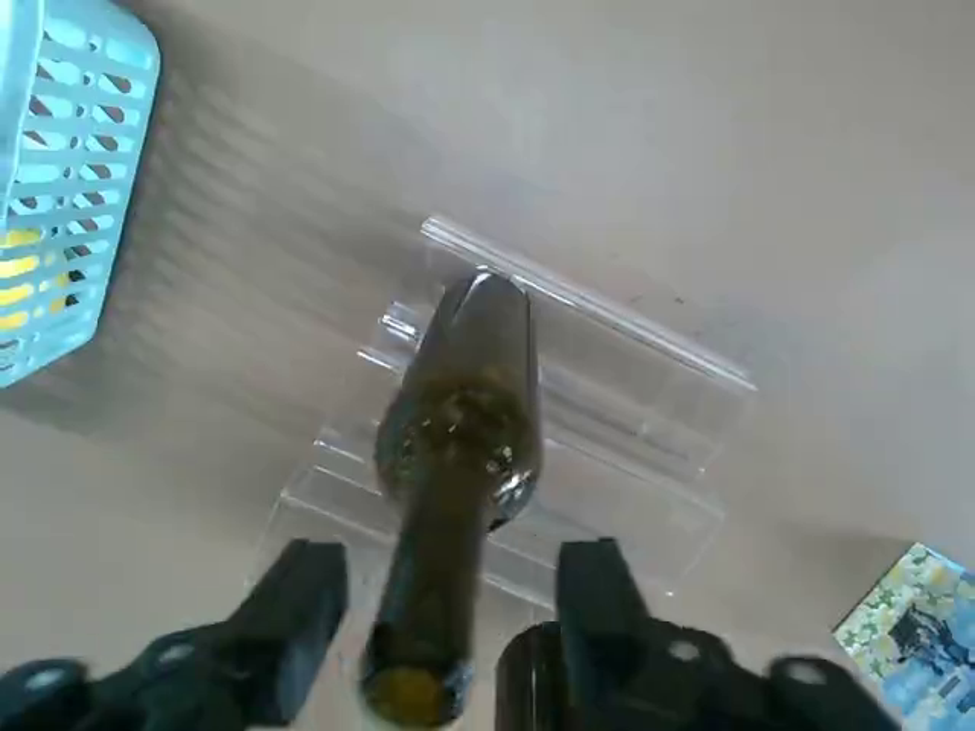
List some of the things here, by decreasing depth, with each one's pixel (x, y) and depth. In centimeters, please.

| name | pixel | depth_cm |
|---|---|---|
| floral patterned box | [913, 635] | 49.5 |
| light blue plastic basket | [78, 78] | 33.0 |

